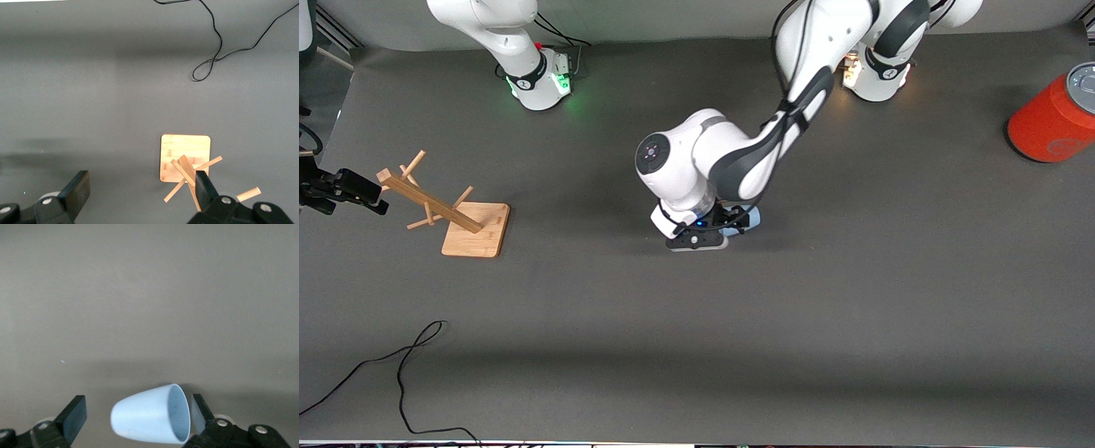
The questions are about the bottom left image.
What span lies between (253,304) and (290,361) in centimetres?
8.8

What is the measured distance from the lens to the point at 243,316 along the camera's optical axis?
251 mm

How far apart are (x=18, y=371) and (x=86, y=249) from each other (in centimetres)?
32.5

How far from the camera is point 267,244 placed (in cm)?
23.4

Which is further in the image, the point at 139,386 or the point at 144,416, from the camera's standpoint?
the point at 139,386

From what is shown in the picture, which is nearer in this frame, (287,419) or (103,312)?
(287,419)

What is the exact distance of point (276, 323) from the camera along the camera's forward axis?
238 millimetres

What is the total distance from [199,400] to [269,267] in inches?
8.16

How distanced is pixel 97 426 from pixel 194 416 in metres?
0.281

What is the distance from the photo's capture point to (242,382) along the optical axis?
25.9cm

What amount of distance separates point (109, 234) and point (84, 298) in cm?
11.9

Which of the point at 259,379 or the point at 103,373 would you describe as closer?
the point at 259,379

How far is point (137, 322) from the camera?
307 mm

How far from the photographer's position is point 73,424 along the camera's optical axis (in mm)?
126

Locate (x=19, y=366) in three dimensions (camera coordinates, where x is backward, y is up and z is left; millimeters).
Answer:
(-421, -67, 307)

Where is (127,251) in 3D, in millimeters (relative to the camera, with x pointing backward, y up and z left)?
(-301, 145, 40)

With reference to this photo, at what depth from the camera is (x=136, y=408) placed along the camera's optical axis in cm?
25.2

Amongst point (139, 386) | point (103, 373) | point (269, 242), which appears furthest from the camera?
point (103, 373)

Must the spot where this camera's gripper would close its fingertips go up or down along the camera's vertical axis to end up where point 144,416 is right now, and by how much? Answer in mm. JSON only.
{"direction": "down", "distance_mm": 42}

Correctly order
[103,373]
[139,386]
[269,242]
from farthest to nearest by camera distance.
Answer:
[103,373], [139,386], [269,242]

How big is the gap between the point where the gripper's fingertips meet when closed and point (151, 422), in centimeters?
8.4

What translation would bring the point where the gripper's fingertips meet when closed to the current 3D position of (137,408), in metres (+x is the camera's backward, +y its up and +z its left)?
(-0.086, -0.036, 0.008)

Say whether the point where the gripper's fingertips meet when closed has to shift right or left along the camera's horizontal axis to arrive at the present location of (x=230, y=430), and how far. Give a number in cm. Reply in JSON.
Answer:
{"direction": "right", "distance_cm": 5.4}

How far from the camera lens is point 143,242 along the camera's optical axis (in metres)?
0.290

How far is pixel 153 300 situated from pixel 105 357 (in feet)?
0.453

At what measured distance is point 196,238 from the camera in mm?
262

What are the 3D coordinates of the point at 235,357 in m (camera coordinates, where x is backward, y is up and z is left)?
(-0.259, -0.028, -0.122)
